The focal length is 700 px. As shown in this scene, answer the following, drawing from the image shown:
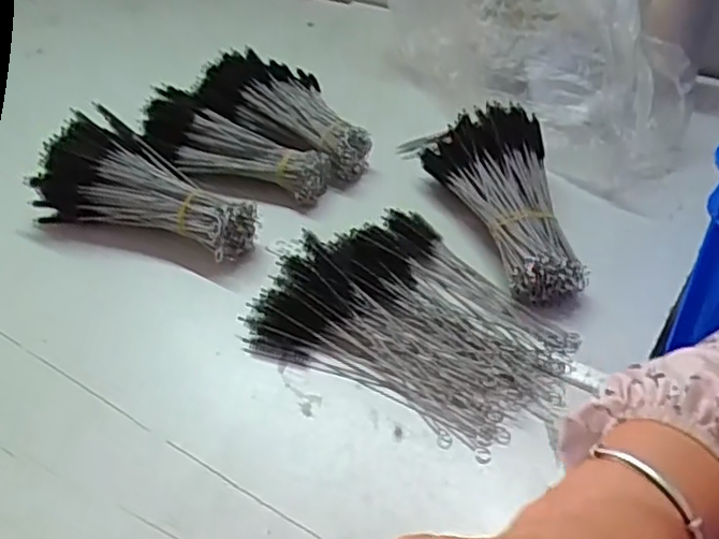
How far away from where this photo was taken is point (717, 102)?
2.599 ft

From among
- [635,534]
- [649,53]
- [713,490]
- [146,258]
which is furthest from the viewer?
[649,53]

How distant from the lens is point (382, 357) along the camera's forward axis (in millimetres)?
509

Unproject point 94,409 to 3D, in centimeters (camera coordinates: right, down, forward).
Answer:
(-18.5, 9.8, 49.1)

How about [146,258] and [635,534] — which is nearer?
[635,534]

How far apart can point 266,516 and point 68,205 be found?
35.8 cm

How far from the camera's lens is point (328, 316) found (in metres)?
0.528

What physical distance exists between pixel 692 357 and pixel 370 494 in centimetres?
21.4

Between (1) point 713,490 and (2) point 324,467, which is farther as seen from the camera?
(2) point 324,467

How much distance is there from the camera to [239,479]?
0.448m

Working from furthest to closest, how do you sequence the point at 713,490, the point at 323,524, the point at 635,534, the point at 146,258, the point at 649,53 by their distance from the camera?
the point at 649,53
the point at 146,258
the point at 323,524
the point at 713,490
the point at 635,534

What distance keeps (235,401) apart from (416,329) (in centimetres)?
14.2

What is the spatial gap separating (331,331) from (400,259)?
91 mm

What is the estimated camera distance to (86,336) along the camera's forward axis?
1.794 feet

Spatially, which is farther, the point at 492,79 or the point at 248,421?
the point at 492,79

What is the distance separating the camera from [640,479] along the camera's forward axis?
0.268m

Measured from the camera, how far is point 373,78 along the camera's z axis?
0.894 meters

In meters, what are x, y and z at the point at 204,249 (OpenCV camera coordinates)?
(-0.134, -0.017, 0.605)

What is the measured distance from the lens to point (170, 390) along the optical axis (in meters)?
0.501

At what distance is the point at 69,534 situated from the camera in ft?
1.377

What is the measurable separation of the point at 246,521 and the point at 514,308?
0.826ft

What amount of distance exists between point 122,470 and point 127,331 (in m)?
0.128

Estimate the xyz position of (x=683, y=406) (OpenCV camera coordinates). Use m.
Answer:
(0.135, 0.057, 0.294)
